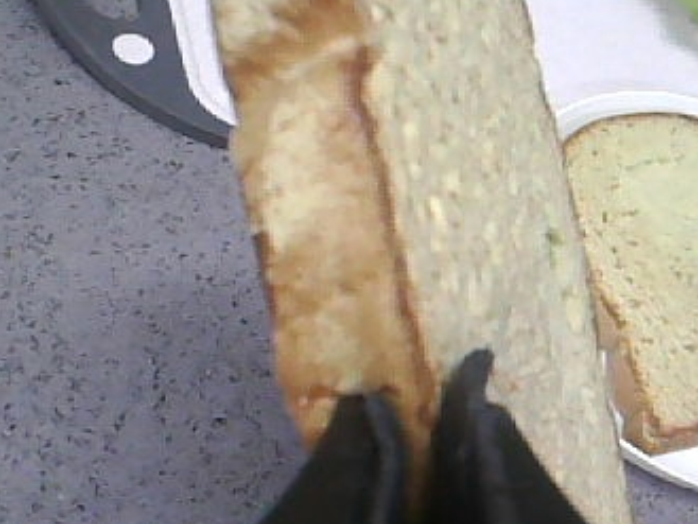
What's the straight distance from the bread near [399, 253] over to pixel [251, 100] in centimeters?
2.6 centimetres

Is pixel [576, 158] less than 30 centimetres out from the lens? (Y/N)
N

Is pixel [629, 351] more than 16 centimetres from where the picture was taken? (Y/N)
Y

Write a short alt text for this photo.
A dark gripper holds a slice of bread above a speckled grey surface, with more bread on a white dish to the right.

Depth reading at the bread near [399, 253] in centimeters?
12.0 centimetres

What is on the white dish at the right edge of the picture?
It is a piece of bread with a brown crust.

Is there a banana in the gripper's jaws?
No, there is no banana in the jaws.

